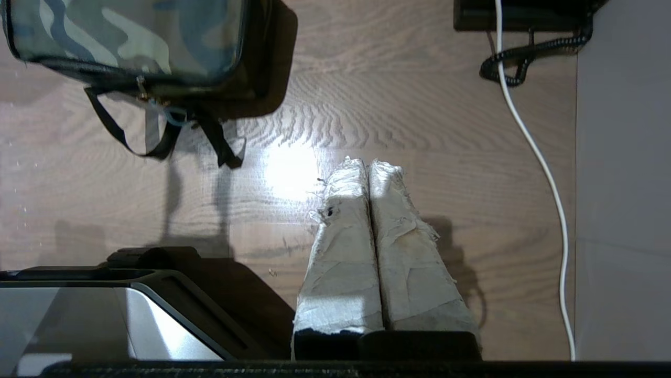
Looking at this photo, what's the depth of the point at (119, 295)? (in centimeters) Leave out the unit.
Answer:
34.5
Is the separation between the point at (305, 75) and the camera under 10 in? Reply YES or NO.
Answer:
NO
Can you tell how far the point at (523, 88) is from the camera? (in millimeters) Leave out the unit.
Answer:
580
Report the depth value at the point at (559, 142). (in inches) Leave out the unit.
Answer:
22.7
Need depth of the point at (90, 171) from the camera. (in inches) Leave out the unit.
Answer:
23.9
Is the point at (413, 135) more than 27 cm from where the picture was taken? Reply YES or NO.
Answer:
YES
